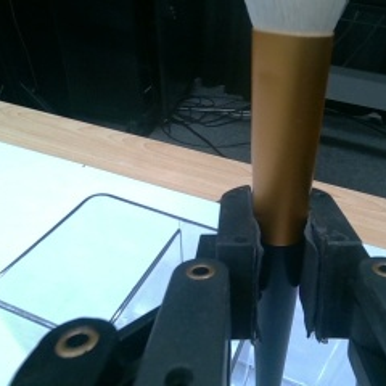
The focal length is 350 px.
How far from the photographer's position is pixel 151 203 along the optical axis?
0.315m

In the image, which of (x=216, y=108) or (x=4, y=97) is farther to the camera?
(x=216, y=108)

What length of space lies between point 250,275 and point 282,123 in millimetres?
34

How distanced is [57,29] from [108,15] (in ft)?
0.652

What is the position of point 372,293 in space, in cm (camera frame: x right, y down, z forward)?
(3.3, 1.8, 5.9)

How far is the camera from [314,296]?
0.076m

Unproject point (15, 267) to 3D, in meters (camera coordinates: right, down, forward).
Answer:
(-0.062, 0.027, 0.134)

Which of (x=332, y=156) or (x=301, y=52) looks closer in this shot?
(x=301, y=52)

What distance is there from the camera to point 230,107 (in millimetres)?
1961

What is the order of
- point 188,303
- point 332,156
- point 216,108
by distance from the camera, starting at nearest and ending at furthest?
1. point 188,303
2. point 332,156
3. point 216,108

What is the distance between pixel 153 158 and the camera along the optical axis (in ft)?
1.330

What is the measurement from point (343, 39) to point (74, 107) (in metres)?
1.258

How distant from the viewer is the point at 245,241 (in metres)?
0.076

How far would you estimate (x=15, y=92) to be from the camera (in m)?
1.409

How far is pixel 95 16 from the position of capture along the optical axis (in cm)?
138.4

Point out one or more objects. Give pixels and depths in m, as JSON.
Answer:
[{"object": "bronze ferrule", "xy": [288, 128], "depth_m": 0.071}]

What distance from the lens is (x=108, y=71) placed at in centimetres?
151.7
